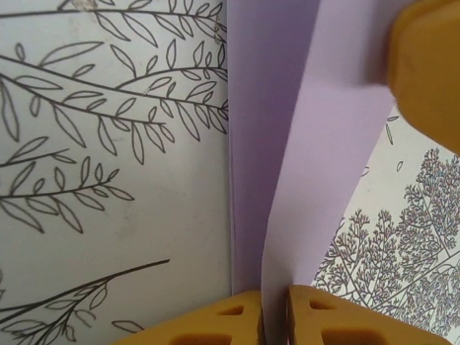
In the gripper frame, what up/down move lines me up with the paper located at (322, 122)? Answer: up by 44 millimetres
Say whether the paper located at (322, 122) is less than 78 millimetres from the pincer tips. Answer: yep
